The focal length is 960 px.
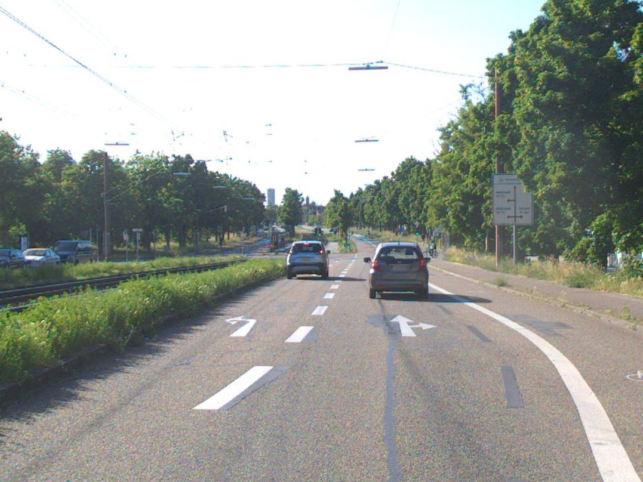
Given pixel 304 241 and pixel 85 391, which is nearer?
pixel 85 391

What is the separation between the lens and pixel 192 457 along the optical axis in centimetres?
722

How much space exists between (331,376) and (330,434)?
327cm

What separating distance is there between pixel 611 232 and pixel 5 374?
2828cm

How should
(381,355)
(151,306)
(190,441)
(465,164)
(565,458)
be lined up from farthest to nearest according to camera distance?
(465,164) > (151,306) > (381,355) > (190,441) > (565,458)

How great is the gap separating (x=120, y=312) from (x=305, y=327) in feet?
12.6

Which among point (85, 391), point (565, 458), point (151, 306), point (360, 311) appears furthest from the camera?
point (360, 311)

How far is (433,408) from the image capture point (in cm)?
899

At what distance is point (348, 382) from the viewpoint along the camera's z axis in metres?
10.6

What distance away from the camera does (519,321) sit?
17831mm

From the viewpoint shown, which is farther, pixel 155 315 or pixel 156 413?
pixel 155 315

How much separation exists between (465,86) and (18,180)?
33.6 metres

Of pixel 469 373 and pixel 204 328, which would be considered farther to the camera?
pixel 204 328

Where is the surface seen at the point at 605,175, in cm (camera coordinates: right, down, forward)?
(889, -196, 2964)

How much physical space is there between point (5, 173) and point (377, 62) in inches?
1553

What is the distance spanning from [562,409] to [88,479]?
4.47 metres

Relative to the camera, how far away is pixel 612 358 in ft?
41.3

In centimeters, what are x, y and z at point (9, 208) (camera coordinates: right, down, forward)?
(-2227, -221, 7127)

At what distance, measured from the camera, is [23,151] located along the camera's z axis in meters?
71.8

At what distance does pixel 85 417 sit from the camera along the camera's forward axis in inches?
350

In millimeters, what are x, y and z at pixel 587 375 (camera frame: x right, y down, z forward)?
(3082, 1495, 10979)

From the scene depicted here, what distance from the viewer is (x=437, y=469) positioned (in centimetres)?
660

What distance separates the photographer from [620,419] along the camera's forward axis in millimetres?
8428
